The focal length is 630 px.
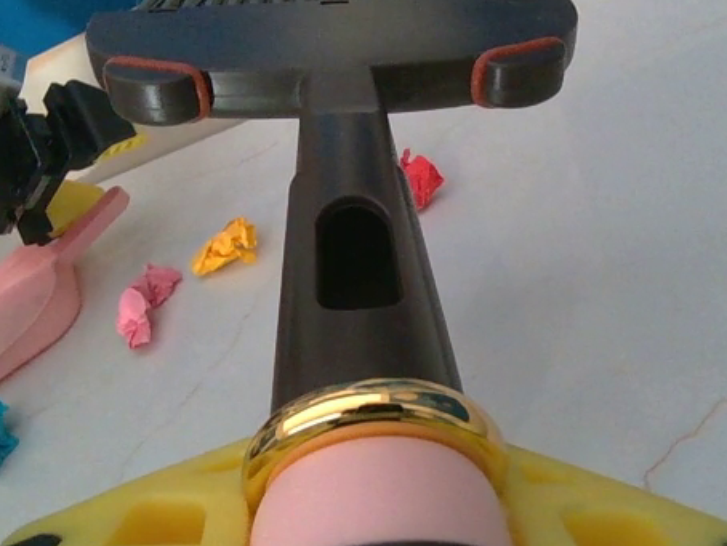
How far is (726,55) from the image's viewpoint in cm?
38.7

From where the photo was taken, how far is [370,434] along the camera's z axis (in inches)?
2.52

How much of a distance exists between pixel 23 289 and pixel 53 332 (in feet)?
0.342

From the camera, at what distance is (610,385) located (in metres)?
0.282

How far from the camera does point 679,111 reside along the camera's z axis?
0.374 metres

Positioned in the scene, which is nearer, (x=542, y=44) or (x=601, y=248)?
(x=542, y=44)

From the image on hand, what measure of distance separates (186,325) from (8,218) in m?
0.156

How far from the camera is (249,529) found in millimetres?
69

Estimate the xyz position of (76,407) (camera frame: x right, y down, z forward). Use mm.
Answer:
(-194, 91, 433)

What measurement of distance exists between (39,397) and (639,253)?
410 millimetres

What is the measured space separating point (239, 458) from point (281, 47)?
120 mm

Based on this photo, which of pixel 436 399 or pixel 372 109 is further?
pixel 372 109

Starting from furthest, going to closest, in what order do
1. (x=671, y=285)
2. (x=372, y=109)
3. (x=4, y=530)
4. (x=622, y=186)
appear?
(x=4, y=530), (x=622, y=186), (x=671, y=285), (x=372, y=109)

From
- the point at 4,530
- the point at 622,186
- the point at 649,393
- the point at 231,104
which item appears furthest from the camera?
the point at 4,530

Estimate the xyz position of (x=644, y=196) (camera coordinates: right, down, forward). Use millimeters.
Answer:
(156, -43, 343)

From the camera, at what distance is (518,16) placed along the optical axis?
17.4 centimetres

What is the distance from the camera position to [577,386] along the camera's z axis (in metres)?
0.289

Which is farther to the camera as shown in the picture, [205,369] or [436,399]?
[205,369]

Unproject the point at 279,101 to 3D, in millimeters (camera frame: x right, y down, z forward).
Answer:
(-21, -44, 160)

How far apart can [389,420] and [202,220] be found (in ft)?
1.582

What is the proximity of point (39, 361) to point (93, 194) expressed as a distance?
13.8cm

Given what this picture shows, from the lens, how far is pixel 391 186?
0.346ft

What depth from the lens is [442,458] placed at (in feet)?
0.213
